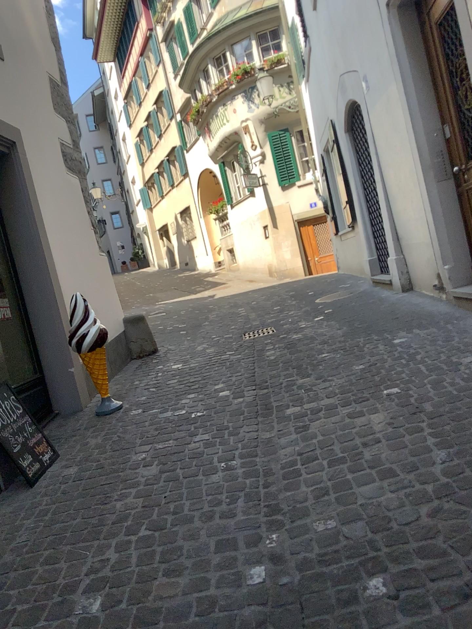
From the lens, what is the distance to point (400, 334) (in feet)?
14.0

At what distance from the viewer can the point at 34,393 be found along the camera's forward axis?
447 centimetres

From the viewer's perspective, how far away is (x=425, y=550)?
176 centimetres

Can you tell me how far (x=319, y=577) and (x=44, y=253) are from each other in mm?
3440

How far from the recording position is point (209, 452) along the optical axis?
295 cm

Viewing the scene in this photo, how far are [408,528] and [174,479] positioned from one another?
126cm

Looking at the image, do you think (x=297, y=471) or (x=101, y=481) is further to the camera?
(x=101, y=481)

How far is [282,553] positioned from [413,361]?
195 centimetres

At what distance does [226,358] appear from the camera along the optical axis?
16.2ft

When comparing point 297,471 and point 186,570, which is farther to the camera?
point 297,471

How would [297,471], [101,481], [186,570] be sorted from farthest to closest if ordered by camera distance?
[101,481], [297,471], [186,570]

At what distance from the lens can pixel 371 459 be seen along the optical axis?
7.93 ft

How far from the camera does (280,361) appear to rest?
14.5ft

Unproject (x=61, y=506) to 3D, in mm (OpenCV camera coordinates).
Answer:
(-903, 997, 2697)

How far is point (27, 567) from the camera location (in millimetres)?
2227

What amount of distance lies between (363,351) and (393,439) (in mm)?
1591

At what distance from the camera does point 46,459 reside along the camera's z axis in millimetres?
3219

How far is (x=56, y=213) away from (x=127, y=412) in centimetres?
208

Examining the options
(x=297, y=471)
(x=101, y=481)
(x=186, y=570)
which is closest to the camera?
(x=186, y=570)

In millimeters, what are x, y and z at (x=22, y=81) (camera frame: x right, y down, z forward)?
(-1960, -2115, 4781)

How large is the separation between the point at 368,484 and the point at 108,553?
1.13 metres

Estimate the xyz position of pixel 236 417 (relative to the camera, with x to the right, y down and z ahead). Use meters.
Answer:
(-0.01, 0.68, 3.37)
